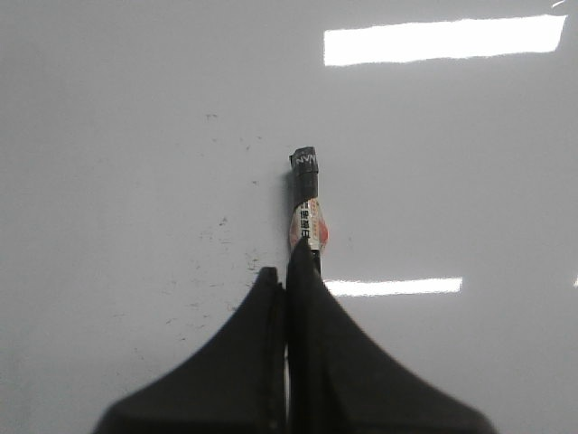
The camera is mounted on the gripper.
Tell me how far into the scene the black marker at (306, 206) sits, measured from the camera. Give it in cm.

Maybe 32.9 cm.

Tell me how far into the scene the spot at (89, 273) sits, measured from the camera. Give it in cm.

Maybe 34.2 cm.

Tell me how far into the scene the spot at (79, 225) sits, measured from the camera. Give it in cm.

Maybe 35.1 cm.

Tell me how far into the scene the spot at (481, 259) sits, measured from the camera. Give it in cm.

Maybe 34.7 cm.

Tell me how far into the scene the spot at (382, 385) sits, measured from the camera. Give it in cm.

Maybe 6.7 cm.

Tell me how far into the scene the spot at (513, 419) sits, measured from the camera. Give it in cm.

Maybe 31.7 cm.

